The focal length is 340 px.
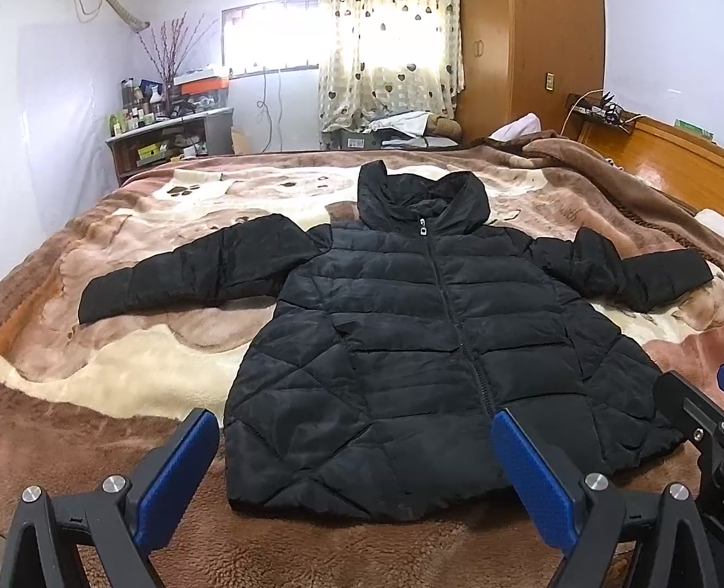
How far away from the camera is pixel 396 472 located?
250 millimetres

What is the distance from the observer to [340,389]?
0.328 metres

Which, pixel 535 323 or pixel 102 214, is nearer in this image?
pixel 535 323

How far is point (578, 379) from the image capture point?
1.045 ft

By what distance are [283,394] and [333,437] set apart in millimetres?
66

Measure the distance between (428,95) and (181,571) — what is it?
7.849 feet

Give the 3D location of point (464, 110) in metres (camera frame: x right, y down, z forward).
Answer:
(0.635, -1.145, 1.817)

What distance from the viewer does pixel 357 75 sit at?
5.874ft

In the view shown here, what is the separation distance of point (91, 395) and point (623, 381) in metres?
0.664

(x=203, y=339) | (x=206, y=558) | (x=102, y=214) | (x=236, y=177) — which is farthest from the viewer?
(x=236, y=177)

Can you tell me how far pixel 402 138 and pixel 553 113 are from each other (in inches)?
34.81

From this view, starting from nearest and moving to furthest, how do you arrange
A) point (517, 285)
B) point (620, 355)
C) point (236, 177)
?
point (620, 355), point (517, 285), point (236, 177)

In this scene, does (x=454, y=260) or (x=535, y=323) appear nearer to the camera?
(x=535, y=323)

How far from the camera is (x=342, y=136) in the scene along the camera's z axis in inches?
75.77

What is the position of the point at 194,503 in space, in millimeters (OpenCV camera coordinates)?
(-140, 174, 220)

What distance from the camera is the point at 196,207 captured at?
0.852 m

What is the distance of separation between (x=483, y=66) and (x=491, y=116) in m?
0.322

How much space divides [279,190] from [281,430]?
0.838 m

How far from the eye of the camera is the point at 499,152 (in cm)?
124.0

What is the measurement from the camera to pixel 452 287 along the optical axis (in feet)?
1.625

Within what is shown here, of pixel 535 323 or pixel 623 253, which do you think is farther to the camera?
pixel 623 253

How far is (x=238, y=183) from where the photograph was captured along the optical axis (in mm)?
1026

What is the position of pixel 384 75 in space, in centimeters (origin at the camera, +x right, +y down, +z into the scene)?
(14.5, -140.6, 185.7)
